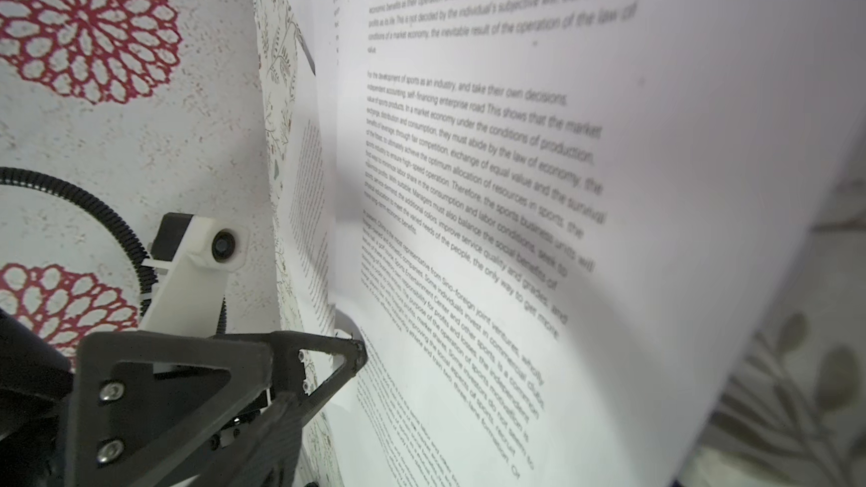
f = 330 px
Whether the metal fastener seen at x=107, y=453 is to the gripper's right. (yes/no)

No

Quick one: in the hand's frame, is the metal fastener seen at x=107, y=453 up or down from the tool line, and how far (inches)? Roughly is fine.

The up/down offset of the metal fastener seen at x=107, y=453 from the tool axis, in the tool frame, is 2 inches down.

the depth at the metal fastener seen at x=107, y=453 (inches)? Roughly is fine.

The image puts the metal fastener seen at x=107, y=453 at a depth of 5 inches.

